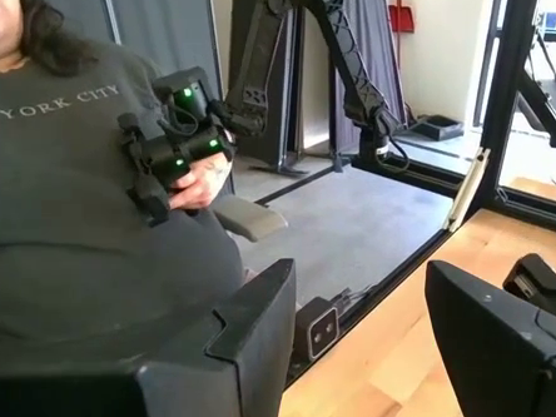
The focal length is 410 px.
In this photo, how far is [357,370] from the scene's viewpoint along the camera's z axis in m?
0.406

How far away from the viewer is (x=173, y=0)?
1.835 m

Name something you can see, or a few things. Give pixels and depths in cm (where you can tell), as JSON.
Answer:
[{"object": "handheld controller", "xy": [177, 147]}, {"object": "seated person", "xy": [35, 167], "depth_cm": 54.8}]

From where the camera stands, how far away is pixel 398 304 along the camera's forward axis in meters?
0.482

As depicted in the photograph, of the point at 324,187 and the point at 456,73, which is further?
the point at 456,73

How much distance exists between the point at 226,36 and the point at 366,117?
248.6 cm

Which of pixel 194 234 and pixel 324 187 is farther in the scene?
pixel 324 187

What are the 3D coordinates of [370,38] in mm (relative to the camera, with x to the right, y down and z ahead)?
(690, -1273, 2960)

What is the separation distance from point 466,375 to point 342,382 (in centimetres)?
34.4

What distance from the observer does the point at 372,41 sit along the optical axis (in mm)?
2980

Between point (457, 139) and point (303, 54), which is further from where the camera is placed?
point (457, 139)

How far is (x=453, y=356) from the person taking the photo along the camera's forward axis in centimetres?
8.4

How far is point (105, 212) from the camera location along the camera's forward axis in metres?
0.585

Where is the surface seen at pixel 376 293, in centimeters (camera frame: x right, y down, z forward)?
(12.5, 10.7, 50.3)

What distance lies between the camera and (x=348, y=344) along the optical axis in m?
0.435

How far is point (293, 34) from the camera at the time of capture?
2.693m

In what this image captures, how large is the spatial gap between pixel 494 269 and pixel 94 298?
543 millimetres

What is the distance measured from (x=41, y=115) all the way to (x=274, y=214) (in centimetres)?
47.7
